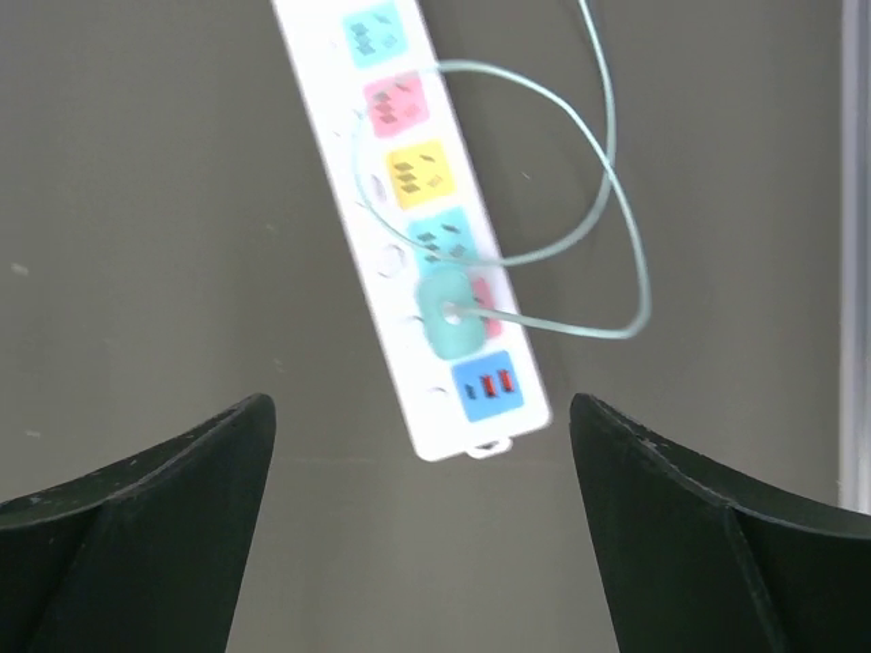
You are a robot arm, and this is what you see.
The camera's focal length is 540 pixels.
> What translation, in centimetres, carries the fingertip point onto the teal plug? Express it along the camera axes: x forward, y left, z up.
14.7, -1.5, 1.7
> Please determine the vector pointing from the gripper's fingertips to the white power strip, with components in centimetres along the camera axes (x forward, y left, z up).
15.0, -2.2, -2.1
